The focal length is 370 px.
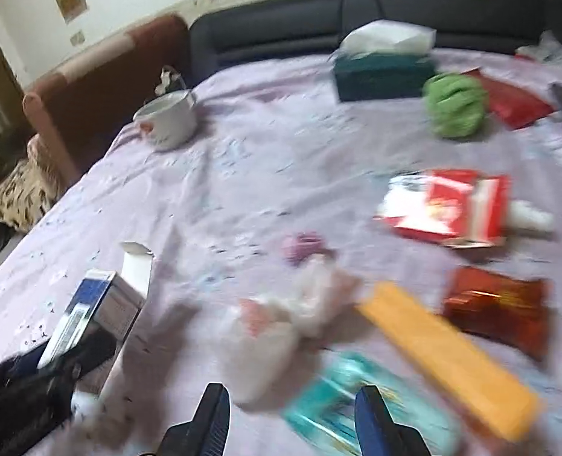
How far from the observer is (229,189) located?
379 millimetres

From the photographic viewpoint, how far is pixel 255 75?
25.90 inches

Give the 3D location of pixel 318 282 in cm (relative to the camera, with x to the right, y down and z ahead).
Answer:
(2.1, 3.0, 20.5)

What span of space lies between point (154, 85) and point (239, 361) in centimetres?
184.3

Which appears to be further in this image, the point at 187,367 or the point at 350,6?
the point at 350,6

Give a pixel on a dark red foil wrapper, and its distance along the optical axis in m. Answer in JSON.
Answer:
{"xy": [500, 307], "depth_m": 0.168}

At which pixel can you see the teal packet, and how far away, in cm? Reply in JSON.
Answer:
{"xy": [328, 400], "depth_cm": 16.7}

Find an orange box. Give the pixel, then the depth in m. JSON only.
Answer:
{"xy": [448, 359], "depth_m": 0.142}

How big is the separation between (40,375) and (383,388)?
17.4cm

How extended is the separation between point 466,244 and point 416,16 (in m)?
1.352

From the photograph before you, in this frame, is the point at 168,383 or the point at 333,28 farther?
the point at 333,28

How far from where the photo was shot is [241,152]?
0.440m

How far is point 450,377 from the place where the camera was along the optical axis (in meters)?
0.136

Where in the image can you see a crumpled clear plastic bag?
(279, 323)

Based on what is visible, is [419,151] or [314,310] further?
[419,151]

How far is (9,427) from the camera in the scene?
0.348 ft

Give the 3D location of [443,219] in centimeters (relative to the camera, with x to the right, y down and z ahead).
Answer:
(11.3, -0.9, 24.3)

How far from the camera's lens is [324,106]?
1.617ft

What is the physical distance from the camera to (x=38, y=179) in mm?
1555

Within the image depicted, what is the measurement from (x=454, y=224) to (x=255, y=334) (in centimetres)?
15.5

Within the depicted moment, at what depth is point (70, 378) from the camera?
0.163 m
